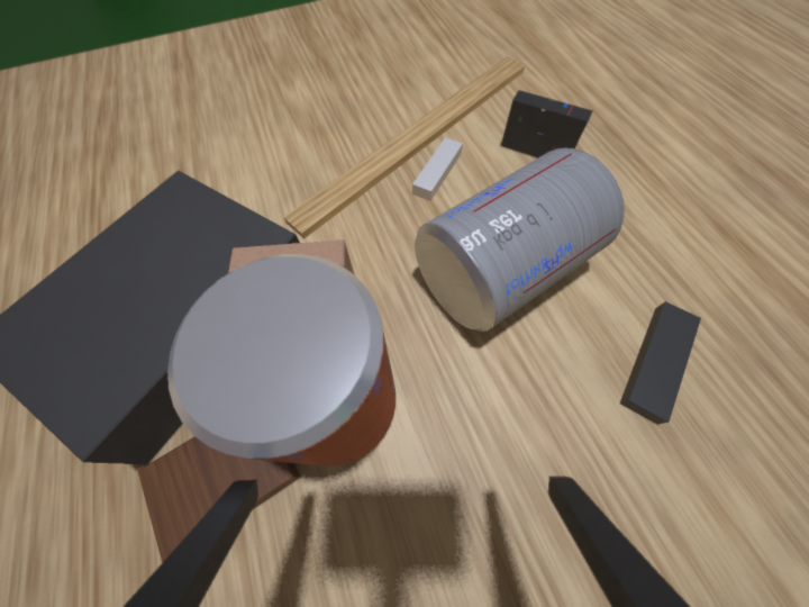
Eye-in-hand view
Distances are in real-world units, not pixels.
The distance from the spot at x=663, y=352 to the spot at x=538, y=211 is 4.8 inches.
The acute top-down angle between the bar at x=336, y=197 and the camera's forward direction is 47°.
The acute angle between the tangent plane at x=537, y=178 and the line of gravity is 74°.
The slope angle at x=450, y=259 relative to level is 89°.
